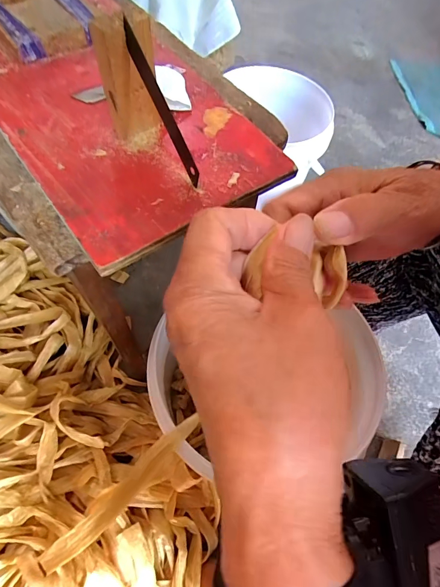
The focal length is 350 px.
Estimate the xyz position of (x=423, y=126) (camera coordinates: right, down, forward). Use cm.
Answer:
(61.4, -50.5, 104.5)

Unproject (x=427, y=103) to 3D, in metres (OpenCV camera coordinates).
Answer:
(0.665, -0.607, 1.109)

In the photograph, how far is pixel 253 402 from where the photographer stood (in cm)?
10.7

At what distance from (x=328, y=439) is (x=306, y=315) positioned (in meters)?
0.041

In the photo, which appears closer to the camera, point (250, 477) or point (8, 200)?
point (250, 477)

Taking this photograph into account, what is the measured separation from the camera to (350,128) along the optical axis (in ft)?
3.437

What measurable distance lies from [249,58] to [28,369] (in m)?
1.124

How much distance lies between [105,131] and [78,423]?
42.4cm

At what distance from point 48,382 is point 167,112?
46.0 centimetres

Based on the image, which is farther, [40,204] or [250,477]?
[40,204]

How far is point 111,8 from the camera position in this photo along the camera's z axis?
1.164 ft

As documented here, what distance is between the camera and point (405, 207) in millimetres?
175

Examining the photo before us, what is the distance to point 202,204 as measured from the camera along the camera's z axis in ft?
0.791

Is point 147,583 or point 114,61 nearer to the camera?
point 114,61

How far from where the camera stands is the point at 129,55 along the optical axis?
21.9 cm

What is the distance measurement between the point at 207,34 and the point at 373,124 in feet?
2.110

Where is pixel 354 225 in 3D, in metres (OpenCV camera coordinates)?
(0.065, -0.033, 0.166)

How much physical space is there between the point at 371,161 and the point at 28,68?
926 mm

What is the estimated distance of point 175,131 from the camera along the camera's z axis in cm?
22.6

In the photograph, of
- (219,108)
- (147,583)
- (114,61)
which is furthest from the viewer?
(147,583)

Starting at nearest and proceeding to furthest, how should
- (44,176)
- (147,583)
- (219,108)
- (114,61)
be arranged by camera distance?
(114,61), (44,176), (219,108), (147,583)

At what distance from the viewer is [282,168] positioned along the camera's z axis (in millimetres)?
263

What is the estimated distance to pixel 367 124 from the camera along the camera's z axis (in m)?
1.046
